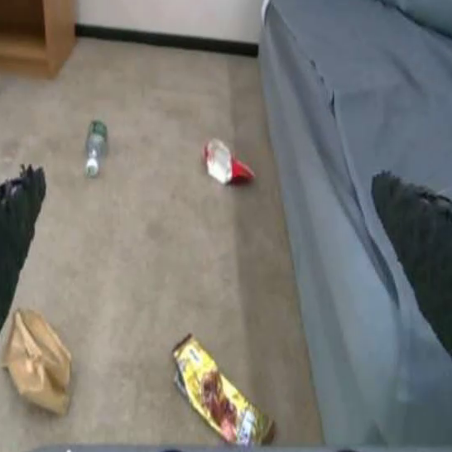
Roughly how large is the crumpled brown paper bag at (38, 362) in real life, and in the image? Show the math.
Physical size: about 14.3 cm
Edge pixels: (34, 405), (43, 319)
Size in pixels = sqrt((43 - 34)^2 + (405 - 319)^2) = 86 px
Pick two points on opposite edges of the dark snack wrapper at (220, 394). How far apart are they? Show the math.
Physical size: about 7.3 cm
Edge pixels: (200, 414), (232, 384)
Size in pixels = sqrt((232 - 200)^2 + (414 - 384)^2) = 44 px
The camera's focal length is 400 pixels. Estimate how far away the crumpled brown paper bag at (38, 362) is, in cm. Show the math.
Depth = focal length * physical size / size in pixels = 400 * 14.3 / 86 = 66.5 cm
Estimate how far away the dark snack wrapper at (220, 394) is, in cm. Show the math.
Depth = focal length * physical size / size in pixels = 400 * 7.3 / 44 = 66.4 cm
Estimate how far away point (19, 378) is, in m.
0.670
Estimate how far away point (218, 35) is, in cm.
185.7
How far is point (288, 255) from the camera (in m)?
1.005
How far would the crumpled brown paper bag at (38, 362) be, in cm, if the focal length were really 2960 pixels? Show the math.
Depth = focal length * physical size / size in pixels = 2960 * 14.3 / 86 = 492.2 cm
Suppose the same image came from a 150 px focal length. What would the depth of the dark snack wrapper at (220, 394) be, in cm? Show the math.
Depth = focal length * physical size / size in pixels = 150 * 7.3 / 44 = 24.9 cm
